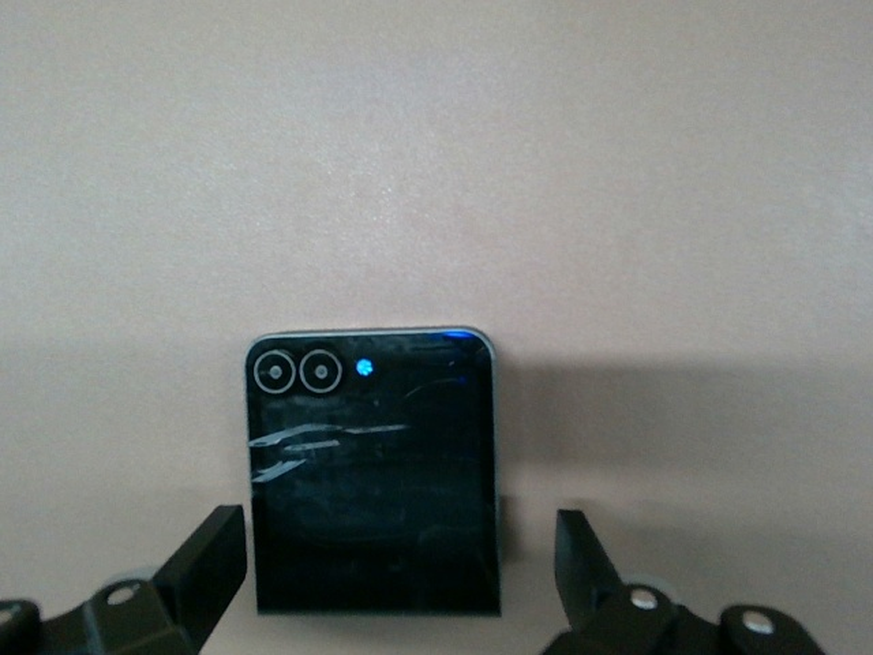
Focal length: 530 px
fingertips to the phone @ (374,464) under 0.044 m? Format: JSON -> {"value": true}
